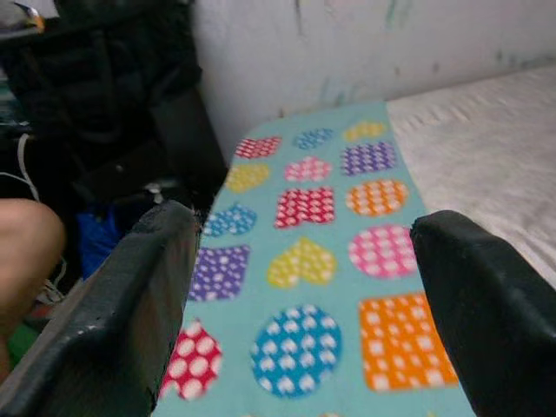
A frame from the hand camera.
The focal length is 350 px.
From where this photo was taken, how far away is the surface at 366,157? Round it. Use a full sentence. Along the camera's viewing axis, the surface at 366,157 is 89 cm out.
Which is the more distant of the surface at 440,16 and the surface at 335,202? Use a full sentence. Of the surface at 440,16 and the surface at 335,202, the one sitting further away is the surface at 440,16.
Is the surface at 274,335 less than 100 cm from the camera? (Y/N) Y
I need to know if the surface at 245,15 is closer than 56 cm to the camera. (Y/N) N
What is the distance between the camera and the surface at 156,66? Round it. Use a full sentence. The camera sees the surface at 156,66 at a depth of 90 cm.
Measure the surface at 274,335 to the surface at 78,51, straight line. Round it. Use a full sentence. The distance separating the surface at 274,335 and the surface at 78,51 is roughly 83 cm.
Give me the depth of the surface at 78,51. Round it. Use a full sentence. The distance between the lens and the surface at 78,51 is 88 cm.
